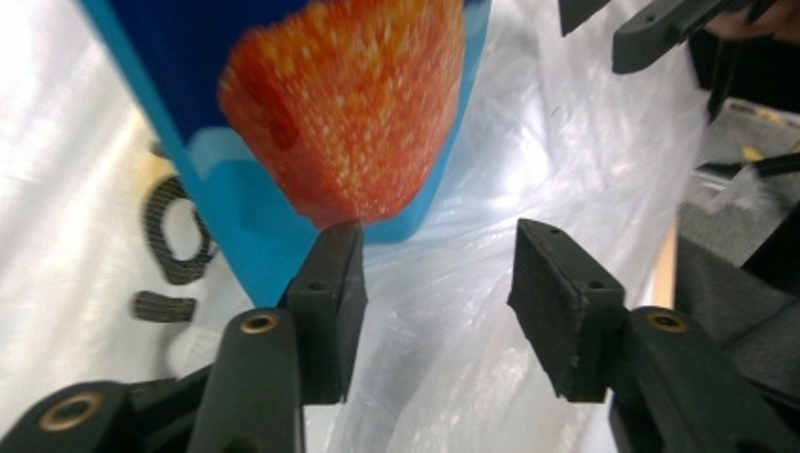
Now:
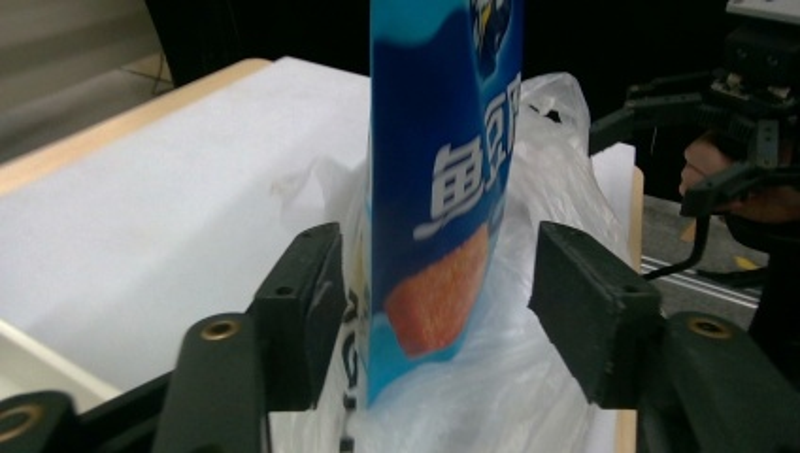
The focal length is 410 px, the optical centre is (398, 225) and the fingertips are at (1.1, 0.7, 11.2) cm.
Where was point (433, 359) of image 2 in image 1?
[374, 239]
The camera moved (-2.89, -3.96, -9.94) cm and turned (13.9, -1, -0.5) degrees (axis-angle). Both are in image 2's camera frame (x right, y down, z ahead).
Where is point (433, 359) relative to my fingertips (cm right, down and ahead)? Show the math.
In image 1: (374, 239)
Lens distortion: small
With the camera's turn undone = (374, 239) rotated by (-13.9, 1, 0.5) degrees = (380, 341)
Shift in x = 380 - 433 = -53 px
Pixels from centre = 380 - 398 = -18 px
Depth = (focal length * move right - pixels from centre * move ahead) / shift = (410 * (-2.89) - (-18) * (-9.94)) / (-53) = (-1184.9 - 178.92) / (-53) = -1363.82 / (-53) = 25.7 cm
Right of the camera = (x - centre x) * depth / focal length = (433 - 398) * 25.7 / 410 = 2.2 cm
Down from the camera = (y - centre y) * depth / focal length = (359 - 225) * 25.7 / 410 = 8.4 cm
From the fingertips = (right, down, depth) - fingertips = (2.2, 8.4, 25.7) - (1.1, 0.7, 11.2) = (1.1, 7.7, 14.5) cm
Is that point where the fingertips would close? no
